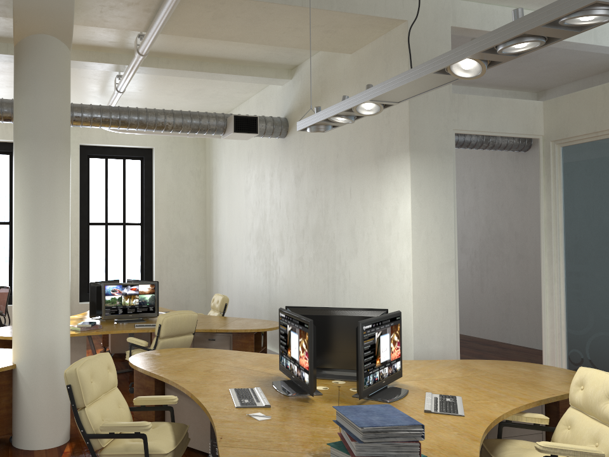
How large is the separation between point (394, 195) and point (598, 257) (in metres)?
2.13

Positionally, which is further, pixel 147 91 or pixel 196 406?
pixel 147 91

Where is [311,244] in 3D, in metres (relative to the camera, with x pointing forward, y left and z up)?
(8.01, -0.08, -0.22)

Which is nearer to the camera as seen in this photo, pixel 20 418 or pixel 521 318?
pixel 20 418

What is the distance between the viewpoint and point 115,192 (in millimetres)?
19080

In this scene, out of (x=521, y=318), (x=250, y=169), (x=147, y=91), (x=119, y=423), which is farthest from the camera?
(x=521, y=318)

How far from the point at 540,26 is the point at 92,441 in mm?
3457

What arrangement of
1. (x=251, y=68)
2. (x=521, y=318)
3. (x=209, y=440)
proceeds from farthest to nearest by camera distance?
(x=521, y=318)
(x=251, y=68)
(x=209, y=440)

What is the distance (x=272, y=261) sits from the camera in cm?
914

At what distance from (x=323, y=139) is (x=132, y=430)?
518 cm

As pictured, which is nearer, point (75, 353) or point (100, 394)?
point (100, 394)

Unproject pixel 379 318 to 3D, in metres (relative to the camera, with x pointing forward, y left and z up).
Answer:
(4.11, -0.51, -0.63)

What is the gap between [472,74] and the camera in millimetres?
3785

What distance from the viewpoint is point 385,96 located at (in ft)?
14.3

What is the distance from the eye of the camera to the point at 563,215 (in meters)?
6.86

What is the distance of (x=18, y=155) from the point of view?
15.4ft

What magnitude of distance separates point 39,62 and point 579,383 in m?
4.80

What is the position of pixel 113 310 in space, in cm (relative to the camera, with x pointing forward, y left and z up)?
(747, 262, -114)

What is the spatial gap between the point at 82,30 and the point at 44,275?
340cm

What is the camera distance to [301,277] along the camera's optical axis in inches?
325

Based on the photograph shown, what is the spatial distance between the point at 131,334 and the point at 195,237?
3.90 m

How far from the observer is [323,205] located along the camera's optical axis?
771cm

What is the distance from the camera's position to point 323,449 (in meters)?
2.96
